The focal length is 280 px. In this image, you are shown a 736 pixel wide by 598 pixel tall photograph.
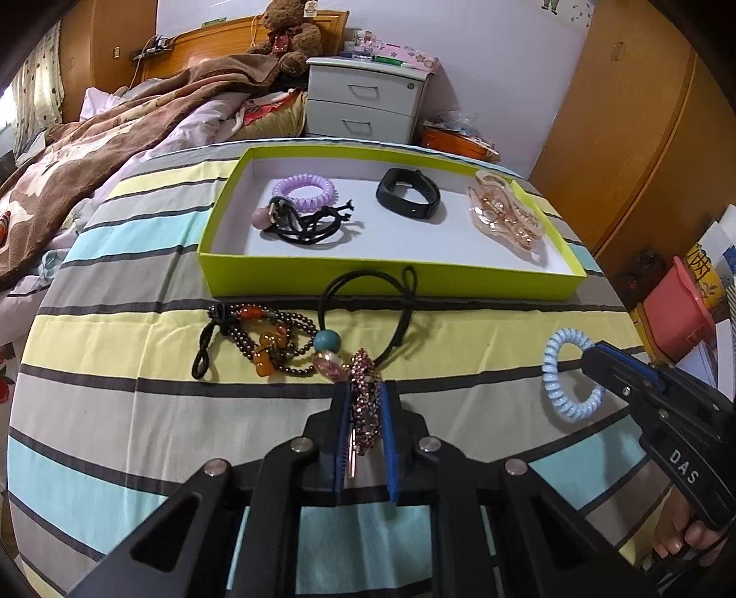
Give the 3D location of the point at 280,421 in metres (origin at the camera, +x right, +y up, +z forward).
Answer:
(-0.039, -0.048, 0.120)

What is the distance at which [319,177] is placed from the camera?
227 millimetres

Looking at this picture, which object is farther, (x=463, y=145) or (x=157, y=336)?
(x=463, y=145)

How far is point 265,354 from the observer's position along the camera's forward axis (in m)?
0.126

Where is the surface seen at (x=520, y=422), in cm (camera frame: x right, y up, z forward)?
(8.9, -6.1, 13.6)

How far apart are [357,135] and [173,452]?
1.042 meters

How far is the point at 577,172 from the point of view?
68.0cm

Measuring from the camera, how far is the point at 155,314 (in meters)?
0.138

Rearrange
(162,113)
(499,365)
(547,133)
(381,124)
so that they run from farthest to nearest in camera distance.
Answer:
(547,133) → (381,124) → (162,113) → (499,365)

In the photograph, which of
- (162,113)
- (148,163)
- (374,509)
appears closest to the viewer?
(374,509)

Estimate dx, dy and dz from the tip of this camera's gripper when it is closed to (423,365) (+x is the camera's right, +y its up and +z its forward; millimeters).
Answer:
(33, 8, 19)

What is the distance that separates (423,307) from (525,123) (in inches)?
55.77

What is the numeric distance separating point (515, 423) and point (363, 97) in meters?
0.998

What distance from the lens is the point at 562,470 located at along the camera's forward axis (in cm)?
12.0

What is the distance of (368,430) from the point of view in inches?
4.40

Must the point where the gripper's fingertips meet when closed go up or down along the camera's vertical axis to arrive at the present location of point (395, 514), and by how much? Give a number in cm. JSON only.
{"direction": "down", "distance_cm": 5.3}

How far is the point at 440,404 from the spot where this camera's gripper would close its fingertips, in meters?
0.042

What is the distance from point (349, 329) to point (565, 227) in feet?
1.088

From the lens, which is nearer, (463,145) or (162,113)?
(162,113)

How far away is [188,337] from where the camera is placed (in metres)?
0.134

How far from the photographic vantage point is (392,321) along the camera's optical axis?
162 mm

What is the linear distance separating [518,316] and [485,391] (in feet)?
0.232

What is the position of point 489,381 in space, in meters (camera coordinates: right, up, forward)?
(0.072, -0.037, 0.149)

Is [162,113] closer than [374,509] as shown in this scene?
No

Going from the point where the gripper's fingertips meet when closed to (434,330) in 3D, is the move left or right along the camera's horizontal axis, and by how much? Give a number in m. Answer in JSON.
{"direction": "right", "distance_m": 0.042}

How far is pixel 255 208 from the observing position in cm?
20.2

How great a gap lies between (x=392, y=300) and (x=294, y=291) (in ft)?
0.192
